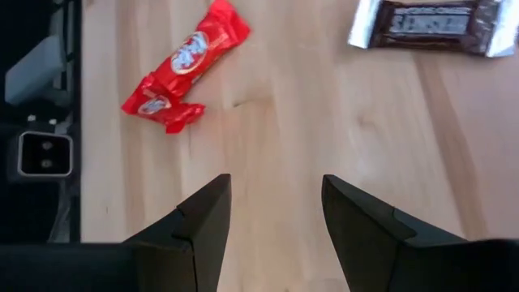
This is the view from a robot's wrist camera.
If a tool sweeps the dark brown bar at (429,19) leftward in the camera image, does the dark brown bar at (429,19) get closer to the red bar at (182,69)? yes
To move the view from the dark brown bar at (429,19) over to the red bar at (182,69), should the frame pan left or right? left
